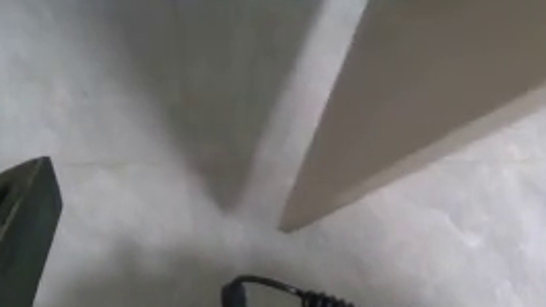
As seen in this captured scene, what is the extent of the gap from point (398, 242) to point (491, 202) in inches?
7.29

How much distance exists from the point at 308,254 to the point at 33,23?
47.2 centimetres

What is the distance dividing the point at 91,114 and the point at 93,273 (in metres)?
0.206

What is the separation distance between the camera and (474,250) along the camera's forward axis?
1.021m

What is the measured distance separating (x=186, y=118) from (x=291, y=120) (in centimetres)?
15.4

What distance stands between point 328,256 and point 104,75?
1.279 feet

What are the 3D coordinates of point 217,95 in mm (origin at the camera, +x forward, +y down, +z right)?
(945, -79, -77)

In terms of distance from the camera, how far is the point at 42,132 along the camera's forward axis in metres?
0.843

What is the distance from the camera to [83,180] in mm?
844

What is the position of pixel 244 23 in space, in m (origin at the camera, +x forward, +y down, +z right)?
(0.988, -0.185, -0.042)

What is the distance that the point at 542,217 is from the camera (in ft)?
3.552

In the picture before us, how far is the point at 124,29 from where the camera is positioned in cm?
92.0

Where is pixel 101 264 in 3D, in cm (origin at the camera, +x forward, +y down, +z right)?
(82.1, 13.8, -21.1)

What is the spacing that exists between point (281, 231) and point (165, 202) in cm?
16.2

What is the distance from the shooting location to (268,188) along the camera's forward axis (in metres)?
0.930

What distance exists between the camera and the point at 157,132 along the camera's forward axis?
89.8 cm

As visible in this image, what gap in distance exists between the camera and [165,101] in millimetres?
914

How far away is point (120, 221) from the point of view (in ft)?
2.774
